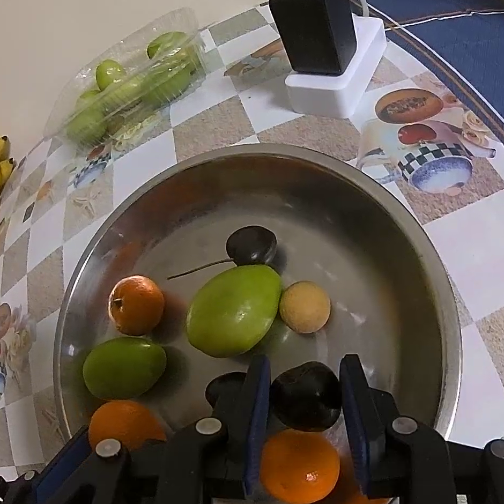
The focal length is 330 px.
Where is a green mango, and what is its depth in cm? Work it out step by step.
Pixel: (232, 312)
Endpoints: (209, 355), (257, 264)
Apparent span = √((257 − 209)² + (355 − 264)²) = 103 px
Real span ≈ 5.0 cm
Distance from the camera = focal length × real span ÷ apparent span = 330 × 5.0 ÷ 103 = 16.0 cm
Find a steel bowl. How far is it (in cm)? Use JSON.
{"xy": [345, 237], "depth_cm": 17.7}
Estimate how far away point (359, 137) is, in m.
0.207
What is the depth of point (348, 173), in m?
0.160
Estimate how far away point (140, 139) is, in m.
0.264
